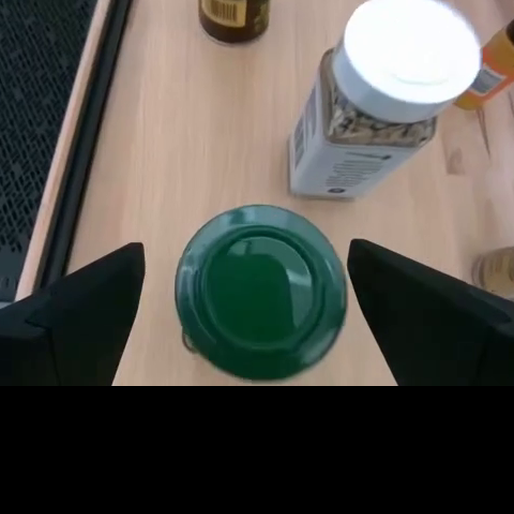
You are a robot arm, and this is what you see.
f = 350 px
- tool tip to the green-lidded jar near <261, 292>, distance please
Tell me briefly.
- My estimate: 2.2 cm.
